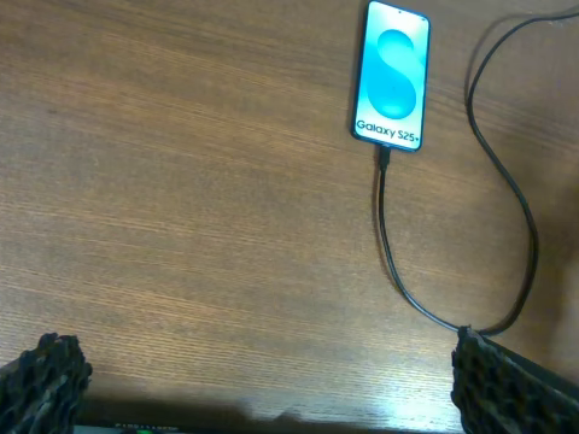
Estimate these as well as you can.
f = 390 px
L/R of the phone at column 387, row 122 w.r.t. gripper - right
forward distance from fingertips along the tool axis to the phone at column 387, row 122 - 323mm
